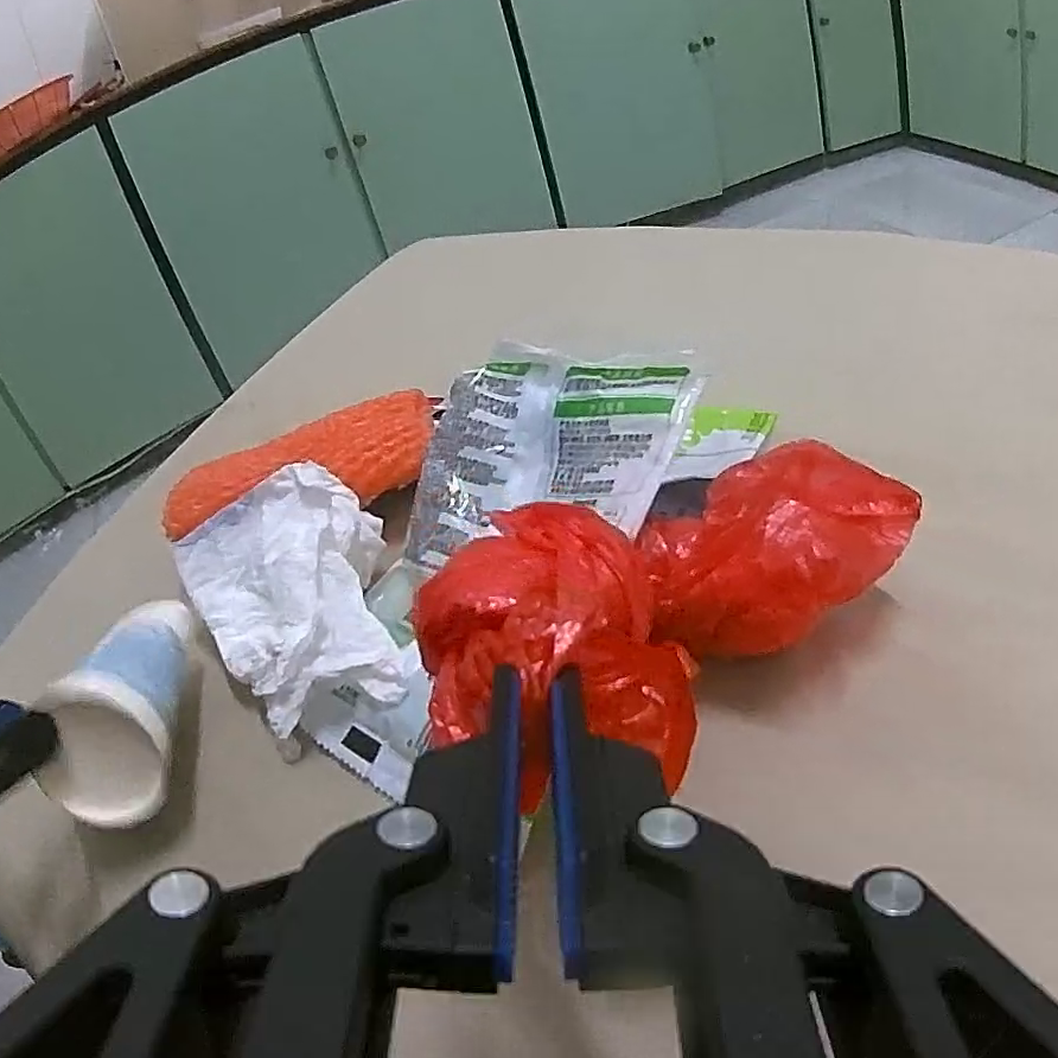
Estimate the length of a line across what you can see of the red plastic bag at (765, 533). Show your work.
True size ≈ 5.0 cm
Edges: (724, 472), (820, 615)
Apparent size = sqrt((820 - 724)^2 + (615 - 472)^2) = 172 px
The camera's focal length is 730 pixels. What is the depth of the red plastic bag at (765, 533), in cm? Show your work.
Depth = focal length * true size / apparent size = 730 * 5.0 / 172 = 21.2 cm
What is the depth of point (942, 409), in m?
0.292
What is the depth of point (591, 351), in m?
0.393
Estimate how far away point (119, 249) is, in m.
1.202
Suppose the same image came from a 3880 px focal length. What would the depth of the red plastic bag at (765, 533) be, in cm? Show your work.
Depth = focal length * true size / apparent size = 3880 * 5.0 / 172 = 112.8 cm
